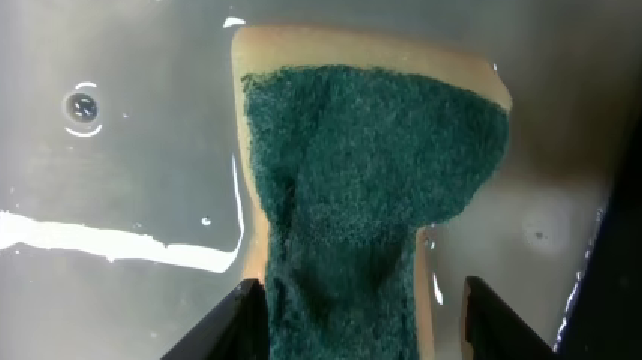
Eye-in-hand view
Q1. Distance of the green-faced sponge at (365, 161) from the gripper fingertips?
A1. approx. 1.2 inches

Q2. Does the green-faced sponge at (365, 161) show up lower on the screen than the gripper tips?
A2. no

